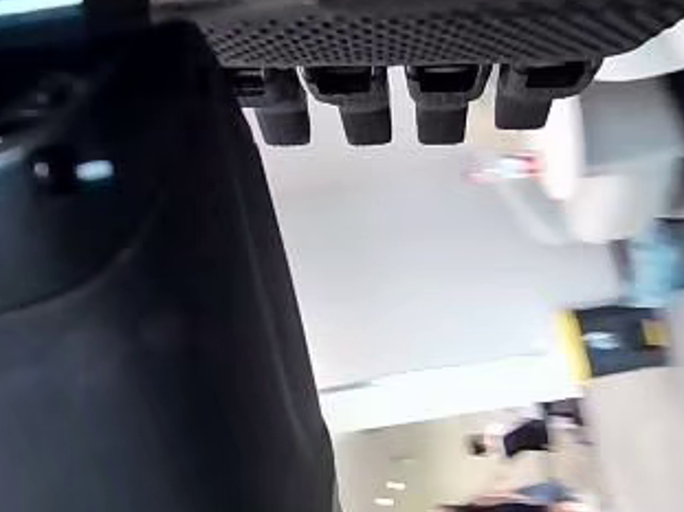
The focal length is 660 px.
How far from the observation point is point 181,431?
5.7cm

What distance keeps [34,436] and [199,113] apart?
0.029 meters

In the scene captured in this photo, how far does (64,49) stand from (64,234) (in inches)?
0.52

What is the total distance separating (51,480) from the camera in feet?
0.181

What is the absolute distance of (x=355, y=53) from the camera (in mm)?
74

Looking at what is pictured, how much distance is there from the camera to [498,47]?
75mm

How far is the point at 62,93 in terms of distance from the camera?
1.89 inches

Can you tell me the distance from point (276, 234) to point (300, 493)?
2.8 centimetres

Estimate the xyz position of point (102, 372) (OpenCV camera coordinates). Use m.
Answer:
(-0.019, 0.009, 0.052)

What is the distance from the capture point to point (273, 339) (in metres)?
0.072

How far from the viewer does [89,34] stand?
48 mm

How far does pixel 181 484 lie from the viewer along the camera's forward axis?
0.058 m

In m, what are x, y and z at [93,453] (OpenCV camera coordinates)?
(-0.020, 0.016, 0.054)

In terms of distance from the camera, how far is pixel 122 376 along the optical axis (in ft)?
0.175

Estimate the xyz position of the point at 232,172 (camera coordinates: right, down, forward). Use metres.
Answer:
(-0.010, -0.008, 0.062)

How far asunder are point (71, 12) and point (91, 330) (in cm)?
2.3
